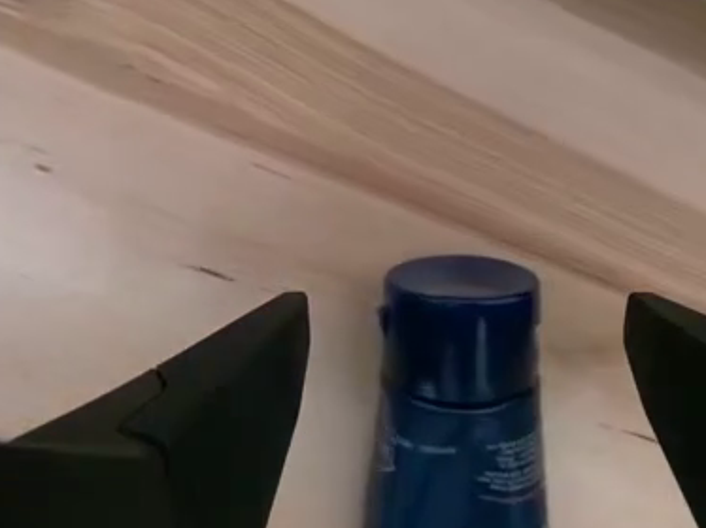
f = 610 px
the dark blue flat tube lateral position vs fingertips = left by 0.3 cm
wrist cam up-down from the gripper's centerline to the dark blue flat tube = down by 1.2 cm
